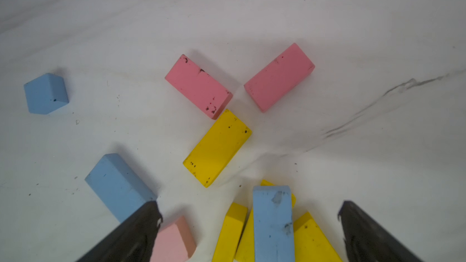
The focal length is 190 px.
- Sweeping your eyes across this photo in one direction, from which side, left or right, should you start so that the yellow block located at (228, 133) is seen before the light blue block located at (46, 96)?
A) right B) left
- A
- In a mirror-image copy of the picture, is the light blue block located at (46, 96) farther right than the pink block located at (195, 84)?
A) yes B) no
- A
